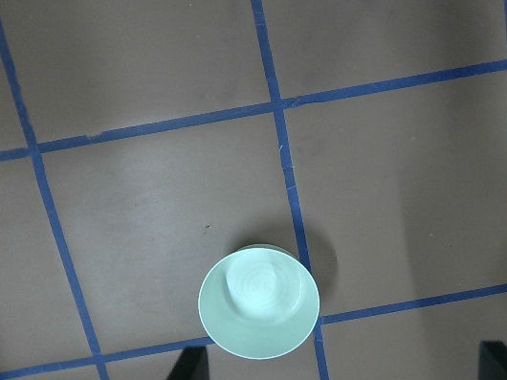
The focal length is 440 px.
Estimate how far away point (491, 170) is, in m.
0.457
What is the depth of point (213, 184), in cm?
45.1
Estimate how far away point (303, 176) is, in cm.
45.2
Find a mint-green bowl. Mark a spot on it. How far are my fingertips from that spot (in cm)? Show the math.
Where the fingertips would meet: at (340, 353), depth ≈ 16.0 cm
Mint-green bowl: at (258, 300), depth ≈ 48.0 cm
Ahead = object depth - fingertip depth = 48.0 - 16.0 = 32.0 cm
Right of the fingertips ≈ -6.5 cm
Down from the fingertips ≈ 5.7 cm
Distance = sqrt(ahead^2 + right^2 + down^2) = sqrt(32.0^2 + (-6.5)^2 + 5.7^2) = 33.1 cm
